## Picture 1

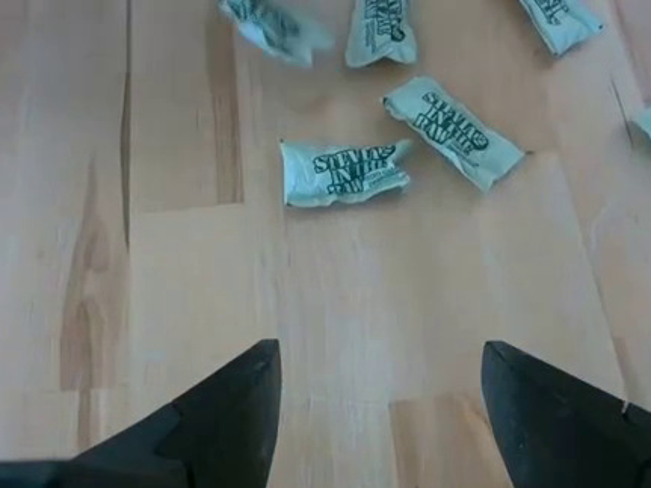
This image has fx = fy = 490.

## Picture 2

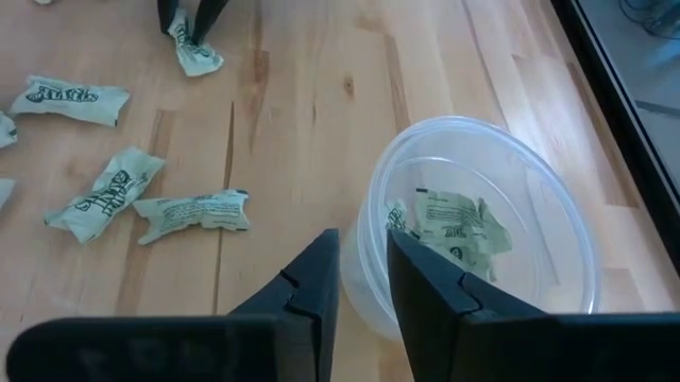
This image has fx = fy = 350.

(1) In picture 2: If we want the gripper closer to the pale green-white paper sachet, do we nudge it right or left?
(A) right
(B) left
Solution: B
